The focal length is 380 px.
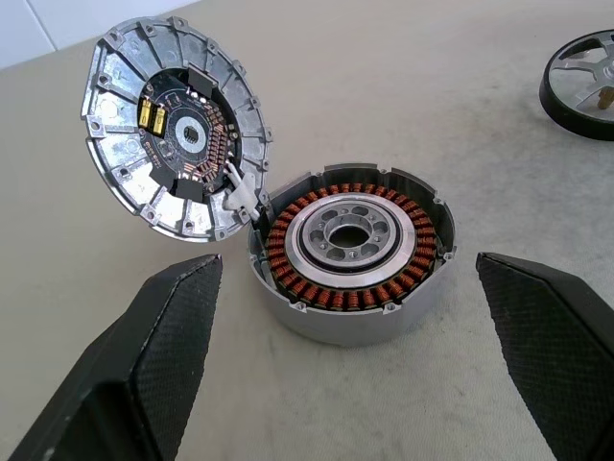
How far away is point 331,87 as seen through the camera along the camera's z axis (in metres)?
0.26

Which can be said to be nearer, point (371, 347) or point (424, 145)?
point (371, 347)

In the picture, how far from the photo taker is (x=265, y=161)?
15.3cm

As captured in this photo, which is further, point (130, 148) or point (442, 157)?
point (442, 157)

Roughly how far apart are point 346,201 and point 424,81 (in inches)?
5.73

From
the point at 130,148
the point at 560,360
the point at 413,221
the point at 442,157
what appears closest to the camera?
the point at 560,360

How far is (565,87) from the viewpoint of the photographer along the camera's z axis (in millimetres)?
220

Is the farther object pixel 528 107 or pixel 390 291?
pixel 528 107

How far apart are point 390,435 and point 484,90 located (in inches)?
8.39

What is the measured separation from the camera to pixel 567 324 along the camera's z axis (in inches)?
2.57

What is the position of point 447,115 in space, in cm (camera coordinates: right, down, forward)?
(8.3, -6.9, 22.3)

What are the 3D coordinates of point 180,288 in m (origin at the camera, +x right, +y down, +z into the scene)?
(-0.024, 0.011, 0.073)

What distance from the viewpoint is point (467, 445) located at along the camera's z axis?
0.10m

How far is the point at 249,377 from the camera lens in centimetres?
12.6

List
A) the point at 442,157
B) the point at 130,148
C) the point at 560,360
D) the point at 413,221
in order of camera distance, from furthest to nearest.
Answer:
1. the point at 442,157
2. the point at 413,221
3. the point at 130,148
4. the point at 560,360

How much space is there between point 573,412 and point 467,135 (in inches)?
6.70

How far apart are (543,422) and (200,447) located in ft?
0.29

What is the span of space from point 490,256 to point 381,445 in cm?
6.0

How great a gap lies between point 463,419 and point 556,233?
89 mm

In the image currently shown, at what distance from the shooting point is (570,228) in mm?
153

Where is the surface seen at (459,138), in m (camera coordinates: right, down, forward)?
(0.083, -0.052, 0.206)

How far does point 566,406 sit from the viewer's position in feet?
0.22

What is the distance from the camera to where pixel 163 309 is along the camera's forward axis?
0.07 metres
